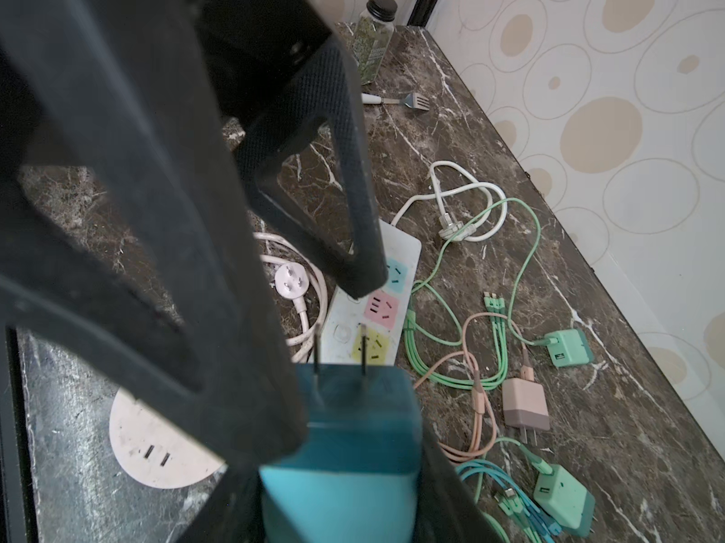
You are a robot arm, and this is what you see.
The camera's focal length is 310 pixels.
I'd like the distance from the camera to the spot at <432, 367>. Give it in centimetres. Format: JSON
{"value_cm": 33.8}

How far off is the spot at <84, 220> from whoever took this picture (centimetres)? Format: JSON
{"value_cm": 27.6}

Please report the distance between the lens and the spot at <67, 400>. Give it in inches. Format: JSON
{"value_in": 8.8}

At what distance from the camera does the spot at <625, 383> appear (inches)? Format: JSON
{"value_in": 17.8}

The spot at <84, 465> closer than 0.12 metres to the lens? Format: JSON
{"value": false}

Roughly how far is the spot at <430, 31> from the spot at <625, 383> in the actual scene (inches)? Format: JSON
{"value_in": 28.4}

